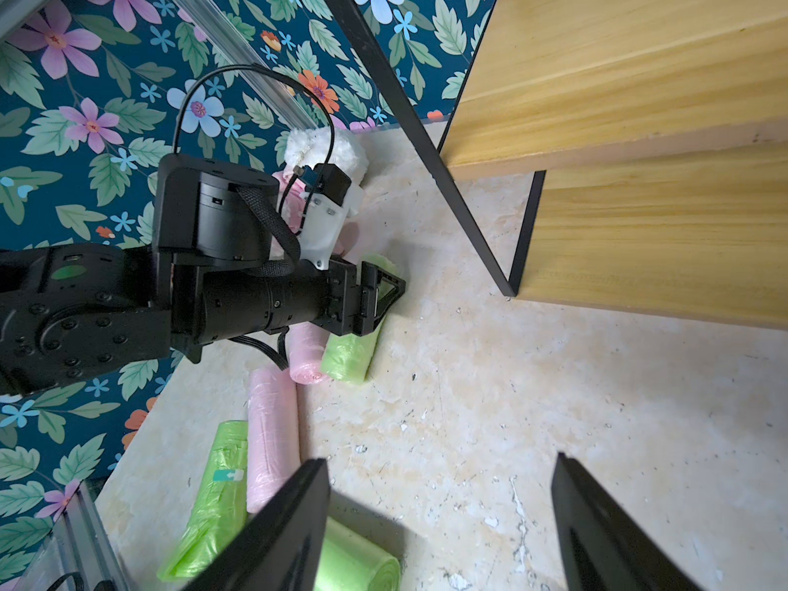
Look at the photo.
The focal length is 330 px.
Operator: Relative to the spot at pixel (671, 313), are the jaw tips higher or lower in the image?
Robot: lower
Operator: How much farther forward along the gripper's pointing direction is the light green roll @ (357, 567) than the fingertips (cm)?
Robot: 6.9 cm
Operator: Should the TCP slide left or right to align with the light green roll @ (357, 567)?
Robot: left
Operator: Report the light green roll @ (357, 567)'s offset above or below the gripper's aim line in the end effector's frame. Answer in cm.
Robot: 19.2 cm down
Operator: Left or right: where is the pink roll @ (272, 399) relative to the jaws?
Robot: left
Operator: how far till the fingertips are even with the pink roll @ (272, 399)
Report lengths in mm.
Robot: 212 mm
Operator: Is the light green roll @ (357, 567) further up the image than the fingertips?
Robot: no
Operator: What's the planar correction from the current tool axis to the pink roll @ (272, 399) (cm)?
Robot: 17.7 cm left, 17.8 cm down
